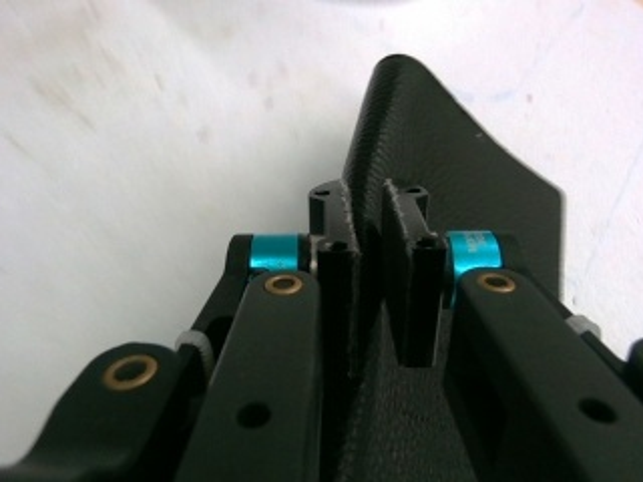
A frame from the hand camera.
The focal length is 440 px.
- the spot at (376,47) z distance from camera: 21.8 cm
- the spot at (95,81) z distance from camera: 17.2 cm
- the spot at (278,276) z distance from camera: 8.1 cm
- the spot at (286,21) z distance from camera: 21.3 cm
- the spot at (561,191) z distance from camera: 20.0 cm
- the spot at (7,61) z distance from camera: 16.8 cm
